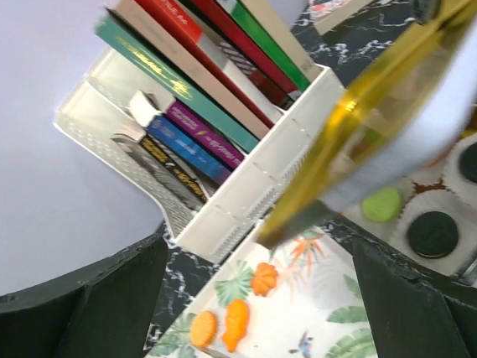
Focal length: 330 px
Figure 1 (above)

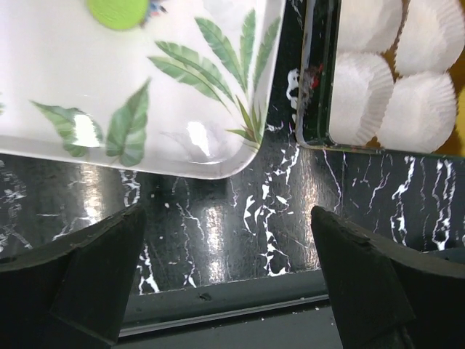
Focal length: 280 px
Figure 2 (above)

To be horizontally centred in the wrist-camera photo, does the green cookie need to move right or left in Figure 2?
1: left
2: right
2
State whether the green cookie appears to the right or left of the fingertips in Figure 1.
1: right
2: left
1
